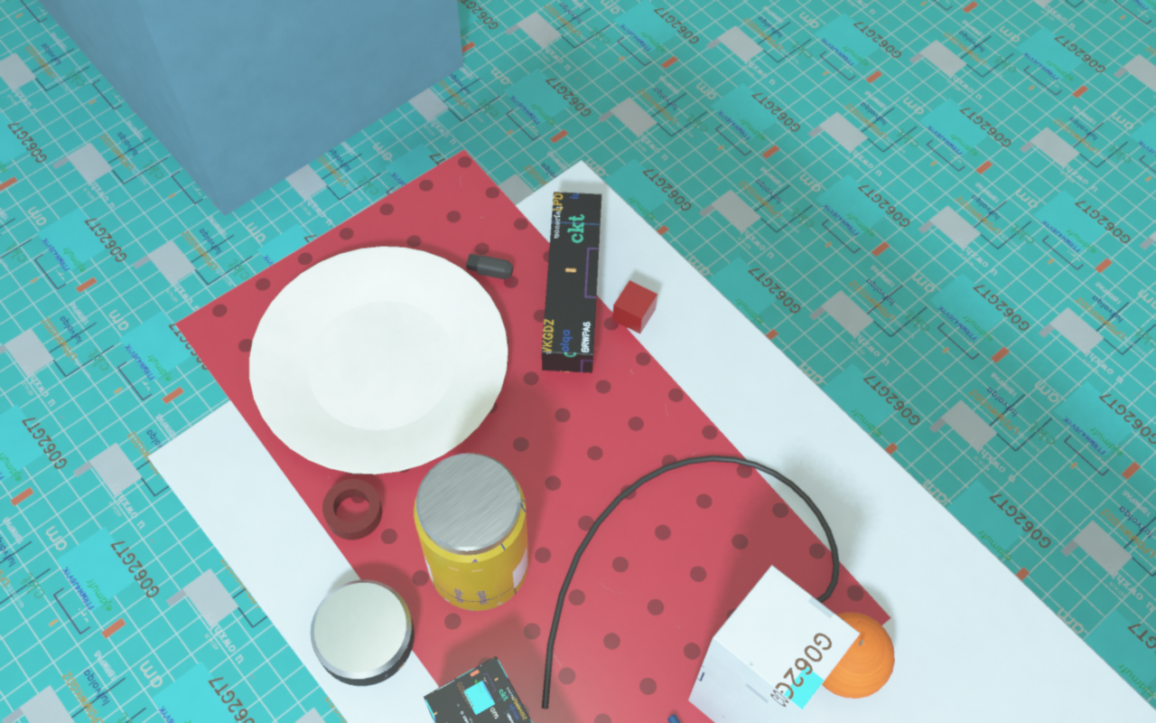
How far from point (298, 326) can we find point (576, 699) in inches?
17.54

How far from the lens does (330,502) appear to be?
3.735 ft

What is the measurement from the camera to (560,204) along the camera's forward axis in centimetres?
126.9

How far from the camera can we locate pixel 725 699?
39.36 inches

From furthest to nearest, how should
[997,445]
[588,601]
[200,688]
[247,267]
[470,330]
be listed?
[247,267] → [997,445] → [200,688] → [470,330] → [588,601]

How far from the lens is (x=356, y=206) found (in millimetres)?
2360

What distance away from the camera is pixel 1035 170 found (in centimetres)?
242.1

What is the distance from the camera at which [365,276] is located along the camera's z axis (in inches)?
49.47

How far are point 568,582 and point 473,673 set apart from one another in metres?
0.140

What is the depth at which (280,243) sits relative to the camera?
232.0cm

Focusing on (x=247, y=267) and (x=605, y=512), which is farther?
(x=247, y=267)

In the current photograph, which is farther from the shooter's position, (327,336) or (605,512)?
(327,336)

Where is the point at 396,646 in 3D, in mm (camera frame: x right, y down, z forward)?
(-152, 238, 1062)

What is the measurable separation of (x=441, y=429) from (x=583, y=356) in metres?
0.149

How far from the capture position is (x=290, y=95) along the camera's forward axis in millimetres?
2227

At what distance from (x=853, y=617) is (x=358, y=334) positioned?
0.533 meters

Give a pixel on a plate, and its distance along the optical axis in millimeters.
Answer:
(378, 360), 1223 millimeters

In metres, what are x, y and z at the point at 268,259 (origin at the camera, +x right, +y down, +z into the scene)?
(-0.560, -0.184, 2.303)
